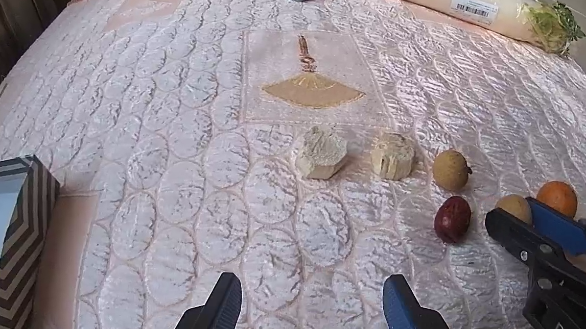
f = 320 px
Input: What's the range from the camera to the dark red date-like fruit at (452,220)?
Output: The camera is 163 millimeters from the dark red date-like fruit at (452,220).
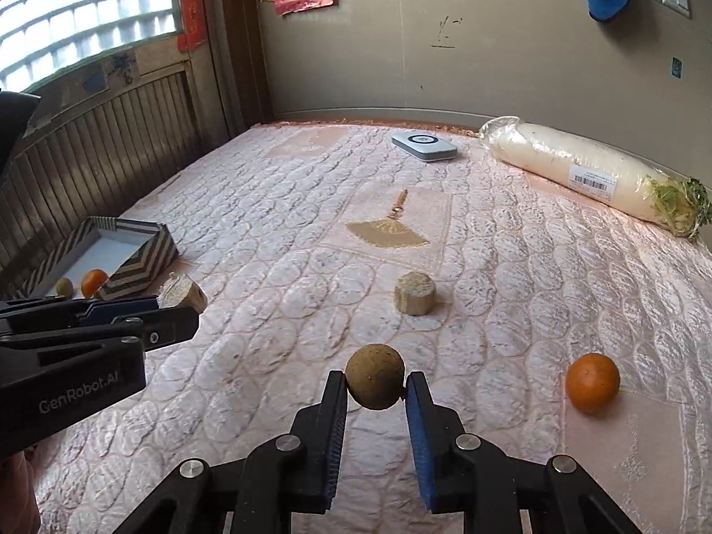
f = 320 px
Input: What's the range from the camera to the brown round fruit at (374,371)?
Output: The camera is 114 millimeters from the brown round fruit at (374,371).
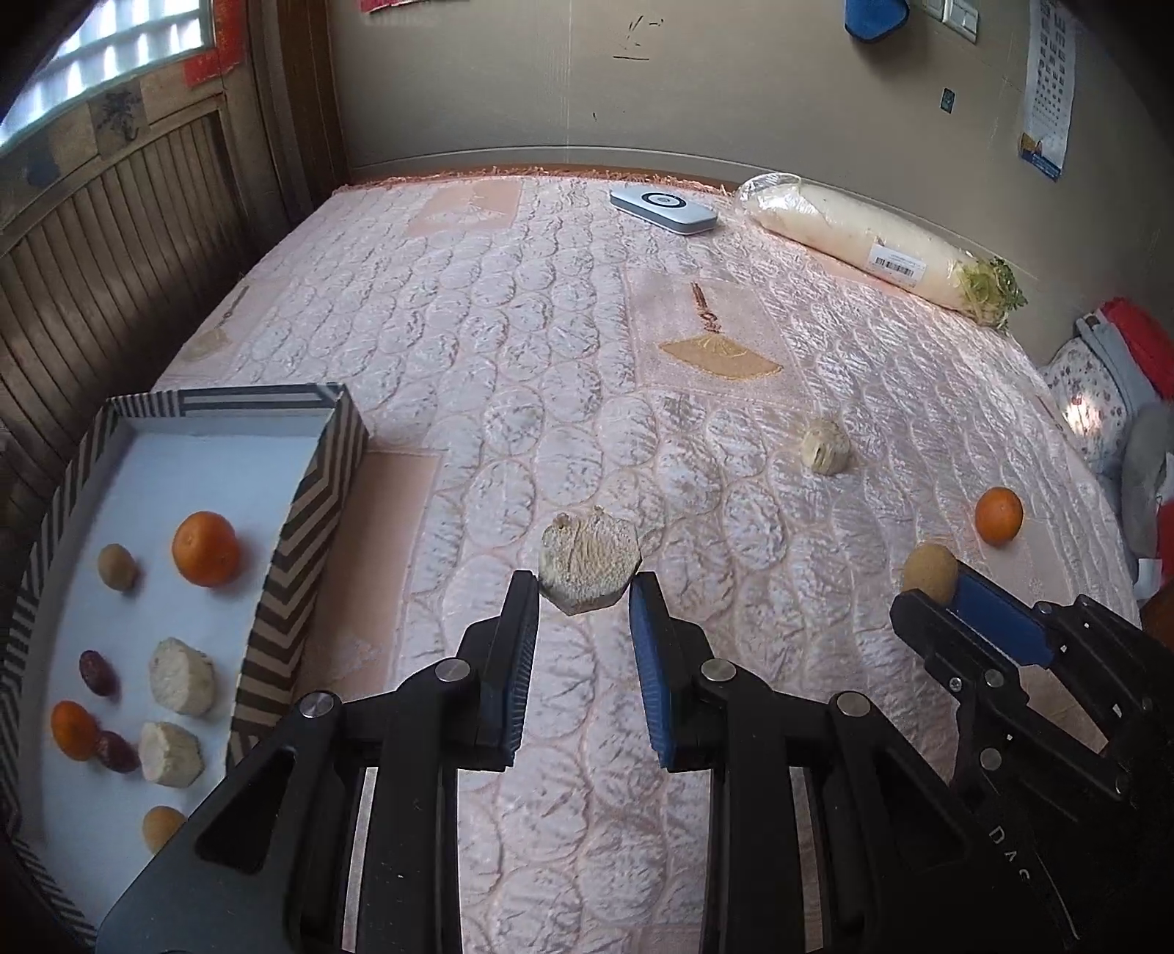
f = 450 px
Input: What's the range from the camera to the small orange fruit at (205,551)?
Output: The camera is 139 millimeters from the small orange fruit at (205,551).
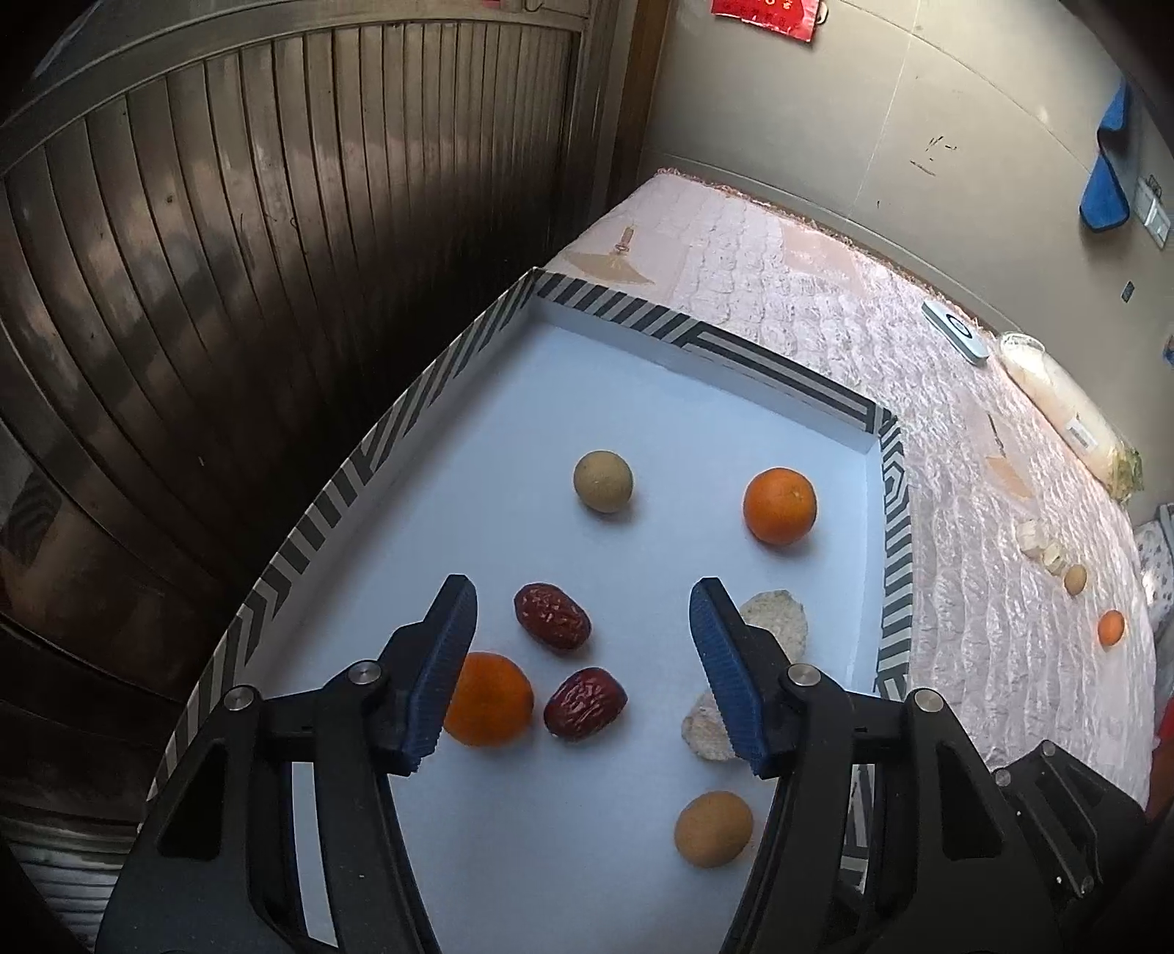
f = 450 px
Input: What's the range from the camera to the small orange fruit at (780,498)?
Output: The camera is 175 millimeters from the small orange fruit at (780,498).
